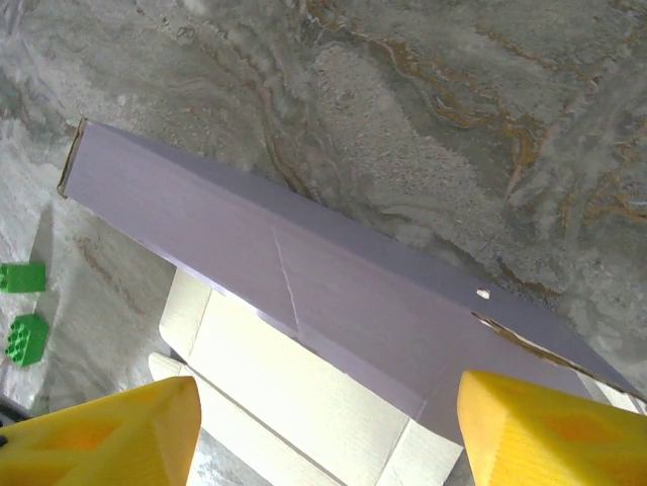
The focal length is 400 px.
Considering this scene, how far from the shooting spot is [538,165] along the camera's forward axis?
0.232 meters

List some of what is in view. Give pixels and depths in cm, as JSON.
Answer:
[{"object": "lavender panel", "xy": [334, 289], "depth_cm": 14.1}]

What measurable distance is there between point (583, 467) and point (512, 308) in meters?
0.129

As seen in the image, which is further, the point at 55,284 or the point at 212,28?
the point at 55,284

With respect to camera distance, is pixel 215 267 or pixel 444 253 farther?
pixel 444 253

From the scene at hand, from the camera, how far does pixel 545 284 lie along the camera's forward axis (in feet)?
0.764

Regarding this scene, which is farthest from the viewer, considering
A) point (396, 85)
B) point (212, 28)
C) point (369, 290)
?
point (212, 28)

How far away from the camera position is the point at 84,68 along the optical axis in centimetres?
39.9

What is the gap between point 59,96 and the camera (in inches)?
16.46

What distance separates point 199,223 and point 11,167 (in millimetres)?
444

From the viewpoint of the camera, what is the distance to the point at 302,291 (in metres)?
0.144

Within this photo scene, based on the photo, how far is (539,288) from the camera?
0.234 meters

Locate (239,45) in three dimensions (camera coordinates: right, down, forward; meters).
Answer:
(-0.070, -0.161, 0.318)

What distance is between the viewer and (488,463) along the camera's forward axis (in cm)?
7.9

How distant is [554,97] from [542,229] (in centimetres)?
7.7

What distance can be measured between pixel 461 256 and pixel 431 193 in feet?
0.148

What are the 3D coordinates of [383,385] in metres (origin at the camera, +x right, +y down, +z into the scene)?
(0.020, 0.047, 0.131)

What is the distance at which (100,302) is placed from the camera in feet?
1.318
